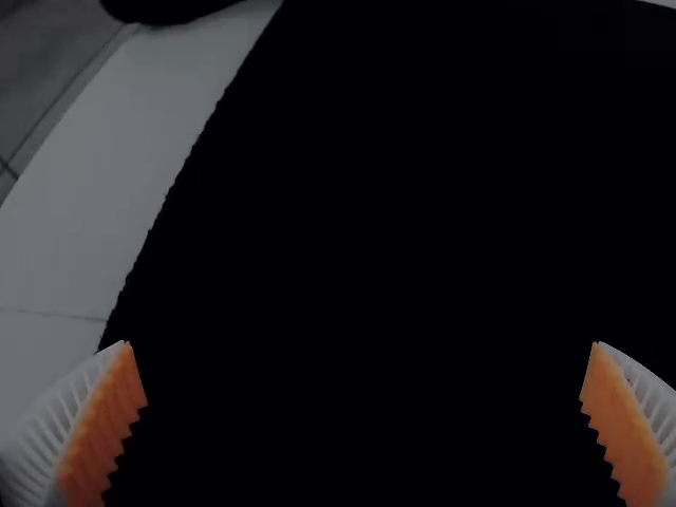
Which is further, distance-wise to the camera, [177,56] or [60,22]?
[60,22]

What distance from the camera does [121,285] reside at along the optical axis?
0.358 m

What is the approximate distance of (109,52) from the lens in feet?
7.811

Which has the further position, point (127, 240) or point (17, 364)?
point (127, 240)

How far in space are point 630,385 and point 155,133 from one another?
18.38 inches

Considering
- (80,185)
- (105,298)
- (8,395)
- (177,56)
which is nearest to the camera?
(8,395)

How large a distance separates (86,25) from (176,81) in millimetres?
2866

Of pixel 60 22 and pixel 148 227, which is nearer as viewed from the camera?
pixel 148 227

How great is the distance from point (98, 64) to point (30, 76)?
512mm

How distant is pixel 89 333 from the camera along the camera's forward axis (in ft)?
1.093

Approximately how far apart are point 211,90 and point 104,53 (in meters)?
2.351

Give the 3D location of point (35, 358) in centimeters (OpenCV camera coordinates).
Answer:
(-22.1, 6.3, 32.1)

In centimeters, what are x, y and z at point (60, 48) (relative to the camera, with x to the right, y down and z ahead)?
(-170.1, -119.3, 256.1)

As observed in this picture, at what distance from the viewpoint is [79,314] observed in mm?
345

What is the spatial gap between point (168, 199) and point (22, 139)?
82.12 inches

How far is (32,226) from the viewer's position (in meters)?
0.409

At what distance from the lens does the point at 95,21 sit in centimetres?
272.7

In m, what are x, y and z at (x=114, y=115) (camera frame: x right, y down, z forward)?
(-0.252, -0.147, 0.510)

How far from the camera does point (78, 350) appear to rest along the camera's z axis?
0.324 meters

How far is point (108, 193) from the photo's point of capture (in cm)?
42.5

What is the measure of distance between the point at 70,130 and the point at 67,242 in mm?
177

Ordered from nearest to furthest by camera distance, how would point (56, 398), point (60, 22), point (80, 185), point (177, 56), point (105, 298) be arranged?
point (56, 398), point (105, 298), point (80, 185), point (177, 56), point (60, 22)

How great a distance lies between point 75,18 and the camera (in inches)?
111.81
